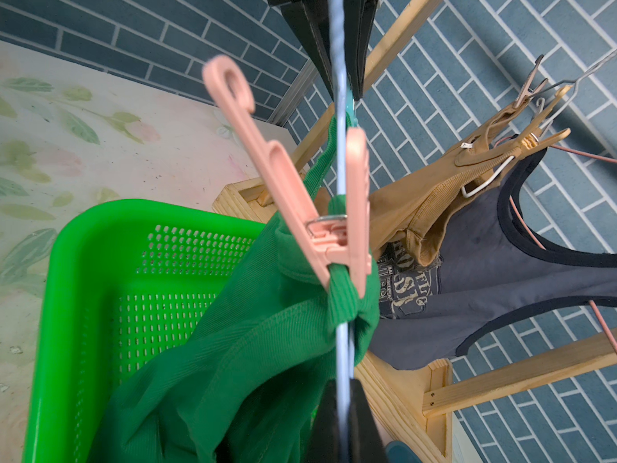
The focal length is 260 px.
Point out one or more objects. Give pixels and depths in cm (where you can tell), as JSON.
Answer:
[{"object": "pink clothespin", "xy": [282, 191], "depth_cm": 6.9}, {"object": "blue hanger", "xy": [341, 349]}]

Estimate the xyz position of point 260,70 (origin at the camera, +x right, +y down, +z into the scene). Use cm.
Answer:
(-11.3, -36.9, 67.9)

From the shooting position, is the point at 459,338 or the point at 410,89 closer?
the point at 459,338

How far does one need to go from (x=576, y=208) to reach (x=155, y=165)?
28.50 inches

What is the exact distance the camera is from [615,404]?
16.51 inches

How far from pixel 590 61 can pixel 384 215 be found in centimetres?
44.4

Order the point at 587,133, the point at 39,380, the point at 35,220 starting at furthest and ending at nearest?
1. the point at 587,133
2. the point at 35,220
3. the point at 39,380

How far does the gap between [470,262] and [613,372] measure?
37.2 centimetres

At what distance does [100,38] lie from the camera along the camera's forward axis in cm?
49.1

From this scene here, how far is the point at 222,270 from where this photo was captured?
365mm

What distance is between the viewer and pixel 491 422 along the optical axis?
0.55 meters

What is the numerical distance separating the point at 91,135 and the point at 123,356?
28.6 cm

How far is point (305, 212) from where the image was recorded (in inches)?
2.96

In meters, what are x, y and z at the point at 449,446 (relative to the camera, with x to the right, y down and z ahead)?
(0.253, 0.361, 0.436)

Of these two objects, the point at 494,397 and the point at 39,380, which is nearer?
the point at 39,380

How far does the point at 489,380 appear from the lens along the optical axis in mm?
447

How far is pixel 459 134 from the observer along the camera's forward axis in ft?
1.76

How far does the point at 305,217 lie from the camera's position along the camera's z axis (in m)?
0.07
